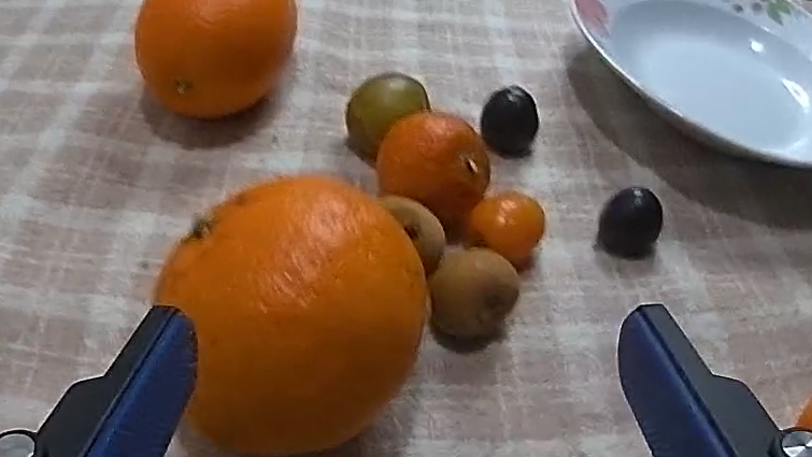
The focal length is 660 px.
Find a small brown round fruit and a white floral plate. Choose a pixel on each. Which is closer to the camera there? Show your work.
Small brown round fruit: at (472, 288), depth: about 18.9 cm
White floral plate: at (723, 56), depth: about 33.9 cm
Compare the depths: 18.9 < 33.9
Answer: small brown round fruit
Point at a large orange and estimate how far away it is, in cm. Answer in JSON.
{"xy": [299, 284], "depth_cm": 13.9}
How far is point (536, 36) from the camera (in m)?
0.35
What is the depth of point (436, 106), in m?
0.29
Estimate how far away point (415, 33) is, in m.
0.34
